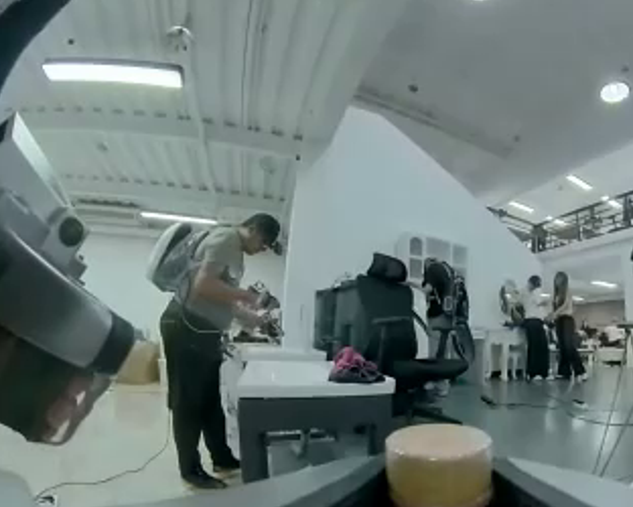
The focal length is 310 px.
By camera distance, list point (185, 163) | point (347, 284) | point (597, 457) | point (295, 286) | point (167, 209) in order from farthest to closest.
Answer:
1. point (167, 209)
2. point (185, 163)
3. point (295, 286)
4. point (347, 284)
5. point (597, 457)

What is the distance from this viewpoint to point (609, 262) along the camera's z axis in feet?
12.690

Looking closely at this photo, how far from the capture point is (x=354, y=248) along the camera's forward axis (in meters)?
3.269

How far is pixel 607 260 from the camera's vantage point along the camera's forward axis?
390.2 centimetres

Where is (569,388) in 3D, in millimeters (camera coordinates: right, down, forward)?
(2565, 1396, 2237)

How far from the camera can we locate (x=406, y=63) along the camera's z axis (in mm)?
5113

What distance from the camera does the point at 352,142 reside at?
3.669 metres

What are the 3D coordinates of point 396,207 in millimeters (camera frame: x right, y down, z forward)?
(923, -565, 3635)

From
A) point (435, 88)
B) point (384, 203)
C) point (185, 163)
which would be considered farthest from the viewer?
point (435, 88)

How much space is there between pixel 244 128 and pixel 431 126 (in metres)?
4.802

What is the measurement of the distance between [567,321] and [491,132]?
505.2 cm

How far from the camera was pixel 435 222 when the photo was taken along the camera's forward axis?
376.2cm

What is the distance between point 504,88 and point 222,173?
506.4cm

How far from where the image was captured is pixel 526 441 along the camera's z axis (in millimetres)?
1166

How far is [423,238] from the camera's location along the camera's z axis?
3599 mm

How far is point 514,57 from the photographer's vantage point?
13.761 ft

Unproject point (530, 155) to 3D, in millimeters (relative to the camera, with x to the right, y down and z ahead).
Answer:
(4715, -2563, 5939)

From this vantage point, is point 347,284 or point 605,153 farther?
point 605,153

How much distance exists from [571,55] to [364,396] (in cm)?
613.0

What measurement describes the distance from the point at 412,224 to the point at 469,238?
3.057ft

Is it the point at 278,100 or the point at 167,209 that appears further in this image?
the point at 167,209

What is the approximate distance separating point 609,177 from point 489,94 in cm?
338.6
